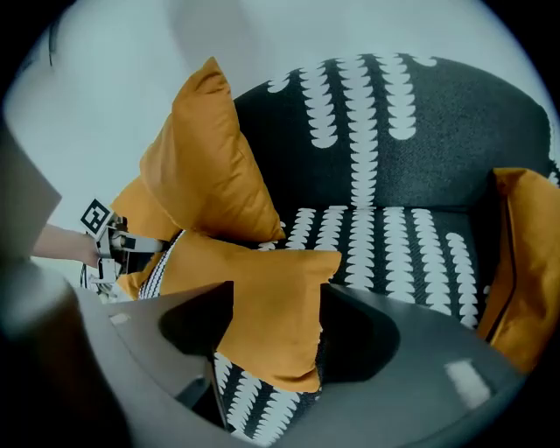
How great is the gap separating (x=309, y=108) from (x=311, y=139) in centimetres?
5.3

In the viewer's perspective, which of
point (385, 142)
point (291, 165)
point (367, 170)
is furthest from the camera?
point (291, 165)

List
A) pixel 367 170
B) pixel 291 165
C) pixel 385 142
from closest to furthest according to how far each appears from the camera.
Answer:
pixel 385 142 → pixel 367 170 → pixel 291 165

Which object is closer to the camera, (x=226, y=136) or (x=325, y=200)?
(x=226, y=136)

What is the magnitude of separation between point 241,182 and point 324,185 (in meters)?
0.162

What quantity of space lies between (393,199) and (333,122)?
0.188 m

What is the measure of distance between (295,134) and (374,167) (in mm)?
153

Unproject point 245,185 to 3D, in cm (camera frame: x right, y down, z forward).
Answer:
(-5.7, -6.2, 21.7)

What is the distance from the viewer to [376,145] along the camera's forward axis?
171mm

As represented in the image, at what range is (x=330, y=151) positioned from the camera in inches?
8.23

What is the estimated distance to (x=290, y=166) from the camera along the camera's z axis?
25.3cm

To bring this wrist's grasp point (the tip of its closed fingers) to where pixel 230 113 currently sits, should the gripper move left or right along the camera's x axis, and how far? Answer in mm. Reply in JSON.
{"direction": "left", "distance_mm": 67}

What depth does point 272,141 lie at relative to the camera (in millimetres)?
230

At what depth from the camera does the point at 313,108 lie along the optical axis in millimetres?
173

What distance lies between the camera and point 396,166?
0.175m

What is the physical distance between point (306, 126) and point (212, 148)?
0.160 metres

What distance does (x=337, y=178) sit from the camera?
23.5cm

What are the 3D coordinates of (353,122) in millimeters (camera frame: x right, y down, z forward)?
(119, -159, 164)

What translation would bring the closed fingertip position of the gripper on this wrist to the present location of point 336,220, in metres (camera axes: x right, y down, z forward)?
(0.129, -0.056, 0.156)

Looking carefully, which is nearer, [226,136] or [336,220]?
[226,136]

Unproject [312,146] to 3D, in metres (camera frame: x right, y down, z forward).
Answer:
(0.062, -0.135, 0.214)

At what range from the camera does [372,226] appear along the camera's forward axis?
0.226 metres

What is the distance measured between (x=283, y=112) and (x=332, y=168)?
134 mm

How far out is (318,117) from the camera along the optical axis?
7.10 inches

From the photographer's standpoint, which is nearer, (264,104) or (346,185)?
(264,104)

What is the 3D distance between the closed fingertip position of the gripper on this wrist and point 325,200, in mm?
227
